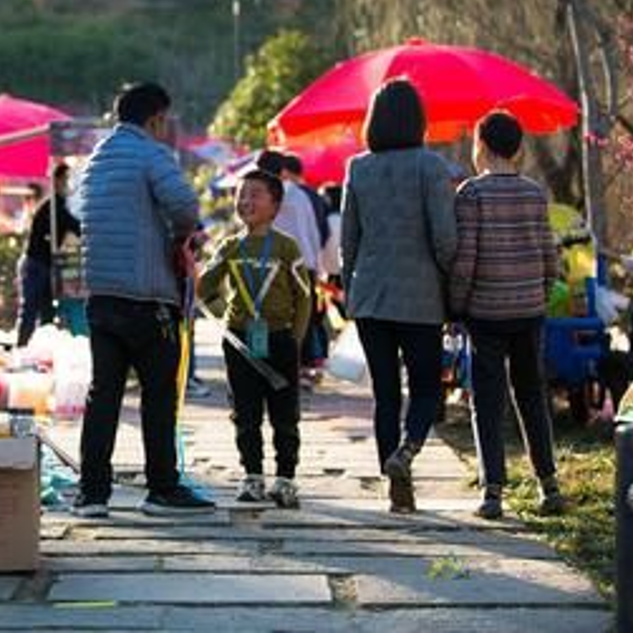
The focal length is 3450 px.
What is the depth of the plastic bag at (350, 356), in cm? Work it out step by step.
Endpoints: (348, 322), (354, 383)
Actual size ≈ 35.3 cm
Apparent size = √((354 − 348)² + (383 − 322)²) = 61 px
Depth = focal length × actual size ÷ apparent size = 3450 × 35.3 ÷ 61 = 1996.5 cm
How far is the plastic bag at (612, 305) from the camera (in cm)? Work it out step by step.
Endpoints: (607, 286), (607, 325)
Actual size ≈ 22.2 cm
Apparent size = 325 − 286 = 39 px
Depth = focal length × actual size ÷ apparent size = 3450 × 22.2 ÷ 39 = 1963.8 cm
